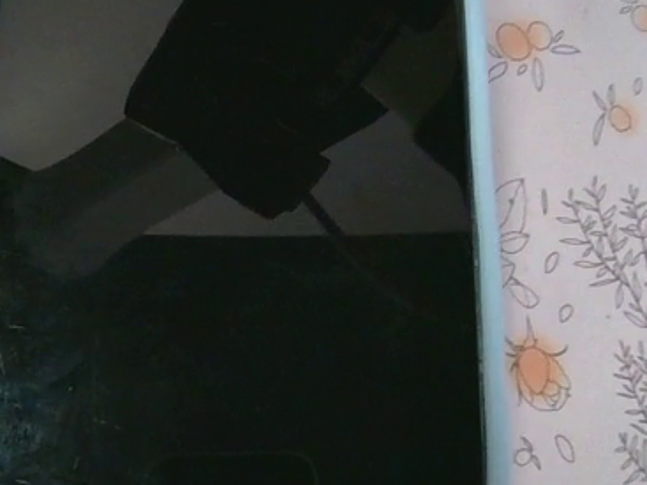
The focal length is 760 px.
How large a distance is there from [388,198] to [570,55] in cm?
18.2

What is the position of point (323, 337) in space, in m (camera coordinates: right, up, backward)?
(0.000, -0.012, -0.096)

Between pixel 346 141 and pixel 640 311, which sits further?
pixel 640 311

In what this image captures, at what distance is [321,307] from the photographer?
0.319ft

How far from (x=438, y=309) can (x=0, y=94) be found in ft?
0.217

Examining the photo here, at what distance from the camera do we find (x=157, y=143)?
0.335ft

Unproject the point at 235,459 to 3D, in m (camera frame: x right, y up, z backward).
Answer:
(-0.010, -0.026, -0.088)

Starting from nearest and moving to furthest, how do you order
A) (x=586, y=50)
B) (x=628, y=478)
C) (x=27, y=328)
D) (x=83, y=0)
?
(x=27, y=328) < (x=83, y=0) < (x=628, y=478) < (x=586, y=50)

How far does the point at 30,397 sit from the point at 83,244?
0.021 metres

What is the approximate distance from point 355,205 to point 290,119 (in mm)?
15

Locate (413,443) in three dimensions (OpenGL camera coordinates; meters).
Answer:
(0.011, -0.024, -0.093)

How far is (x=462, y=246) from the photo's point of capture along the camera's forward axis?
0.104m

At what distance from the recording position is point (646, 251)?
256 millimetres

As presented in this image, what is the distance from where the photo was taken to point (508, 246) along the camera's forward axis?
23.8cm

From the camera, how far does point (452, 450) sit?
9.3 cm

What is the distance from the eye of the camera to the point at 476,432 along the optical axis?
0.310ft

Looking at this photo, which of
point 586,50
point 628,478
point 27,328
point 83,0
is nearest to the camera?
point 27,328

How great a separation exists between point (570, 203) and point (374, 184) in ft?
0.522

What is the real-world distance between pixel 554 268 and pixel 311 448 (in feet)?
0.546

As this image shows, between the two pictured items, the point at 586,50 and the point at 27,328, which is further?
the point at 586,50

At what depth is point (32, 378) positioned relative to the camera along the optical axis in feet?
0.284

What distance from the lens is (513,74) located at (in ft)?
0.836

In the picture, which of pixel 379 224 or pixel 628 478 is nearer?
pixel 379 224
